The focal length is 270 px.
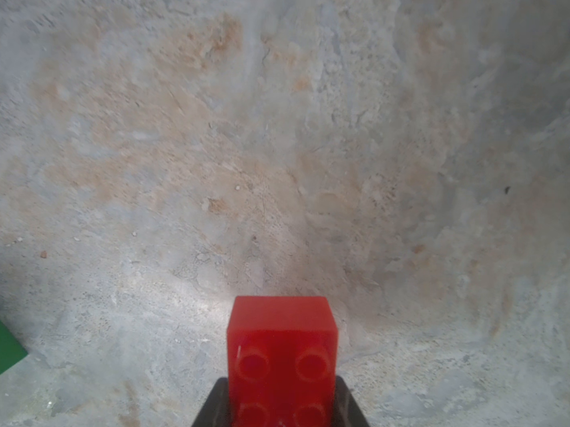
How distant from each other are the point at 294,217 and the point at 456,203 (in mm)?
72

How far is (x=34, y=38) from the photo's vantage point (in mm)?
113

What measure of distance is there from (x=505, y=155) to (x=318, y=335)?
10.9cm

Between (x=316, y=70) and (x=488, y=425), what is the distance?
0.186 m

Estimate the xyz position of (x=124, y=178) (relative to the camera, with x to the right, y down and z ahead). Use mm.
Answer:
(-72, -14, 121)

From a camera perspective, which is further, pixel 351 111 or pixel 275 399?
pixel 351 111

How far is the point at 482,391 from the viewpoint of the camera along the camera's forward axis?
0.135 m

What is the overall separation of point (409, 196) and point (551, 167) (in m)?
0.060

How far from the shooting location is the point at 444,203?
0.399 ft

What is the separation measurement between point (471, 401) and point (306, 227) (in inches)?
4.80

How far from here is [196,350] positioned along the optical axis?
0.132 metres

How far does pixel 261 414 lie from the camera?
0.079 metres

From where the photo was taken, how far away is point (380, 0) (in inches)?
4.38

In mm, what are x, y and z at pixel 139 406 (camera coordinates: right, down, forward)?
(-79, 98, 137)

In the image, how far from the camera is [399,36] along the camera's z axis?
0.370 ft

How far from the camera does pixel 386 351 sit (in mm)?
132

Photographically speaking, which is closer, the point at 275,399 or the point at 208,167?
the point at 275,399

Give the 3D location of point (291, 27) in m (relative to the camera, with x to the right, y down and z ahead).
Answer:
(0.002, -0.068, 0.112)

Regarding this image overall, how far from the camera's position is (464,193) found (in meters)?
0.121

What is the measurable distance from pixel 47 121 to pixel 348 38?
0.131m

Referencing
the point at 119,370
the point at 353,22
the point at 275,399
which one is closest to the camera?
the point at 275,399

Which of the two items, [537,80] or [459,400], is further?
[459,400]

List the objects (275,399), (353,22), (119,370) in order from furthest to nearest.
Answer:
(119,370) → (353,22) → (275,399)
